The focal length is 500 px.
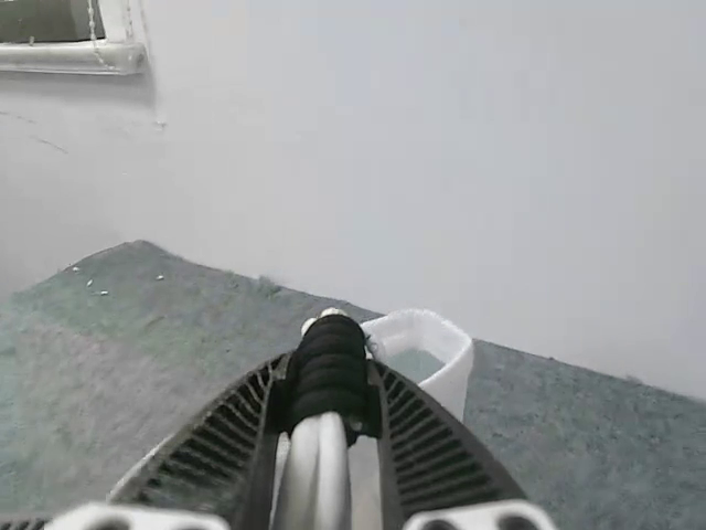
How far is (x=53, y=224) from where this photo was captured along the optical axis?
0.846 metres

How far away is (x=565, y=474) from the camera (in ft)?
1.295

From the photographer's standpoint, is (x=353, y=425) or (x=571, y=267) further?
(x=571, y=267)

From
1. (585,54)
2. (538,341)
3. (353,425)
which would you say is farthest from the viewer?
(538,341)

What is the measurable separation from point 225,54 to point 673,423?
567mm

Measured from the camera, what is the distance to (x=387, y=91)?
47.4 cm

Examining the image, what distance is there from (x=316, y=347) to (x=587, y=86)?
36.6 cm

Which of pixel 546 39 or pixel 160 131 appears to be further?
pixel 160 131

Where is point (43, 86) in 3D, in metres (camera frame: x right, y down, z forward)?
(-0.446, -0.249, 0.695)

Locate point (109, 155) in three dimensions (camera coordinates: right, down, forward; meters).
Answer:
(-0.353, -0.154, 0.697)

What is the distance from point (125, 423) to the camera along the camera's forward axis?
17.90 inches

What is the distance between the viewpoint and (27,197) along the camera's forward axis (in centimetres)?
84.6

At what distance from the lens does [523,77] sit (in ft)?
1.361

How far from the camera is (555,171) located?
0.434 metres

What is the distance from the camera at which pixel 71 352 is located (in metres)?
0.556

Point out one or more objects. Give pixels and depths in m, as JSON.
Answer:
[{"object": "pen", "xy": [329, 356], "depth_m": 0.122}]

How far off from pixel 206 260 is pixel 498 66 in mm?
465

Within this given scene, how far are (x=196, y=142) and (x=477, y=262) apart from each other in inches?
14.47
